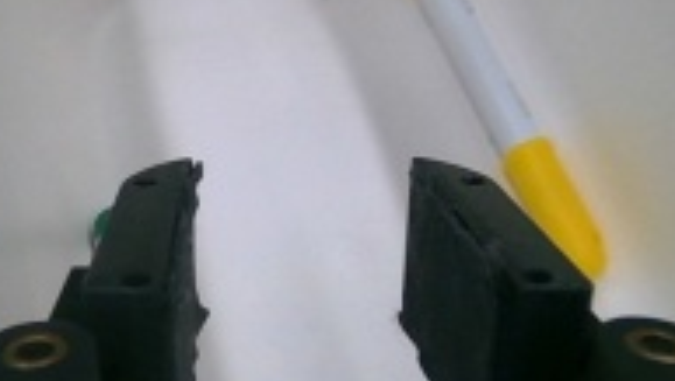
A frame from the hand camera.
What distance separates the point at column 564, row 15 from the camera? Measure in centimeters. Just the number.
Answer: 25.8
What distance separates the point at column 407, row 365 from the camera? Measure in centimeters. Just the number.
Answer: 23.5
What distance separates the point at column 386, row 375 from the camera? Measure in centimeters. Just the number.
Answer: 23.2
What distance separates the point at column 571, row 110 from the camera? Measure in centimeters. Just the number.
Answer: 26.3
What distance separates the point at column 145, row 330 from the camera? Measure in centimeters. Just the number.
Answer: 7.2
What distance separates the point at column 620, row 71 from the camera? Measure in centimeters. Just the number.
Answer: 24.2
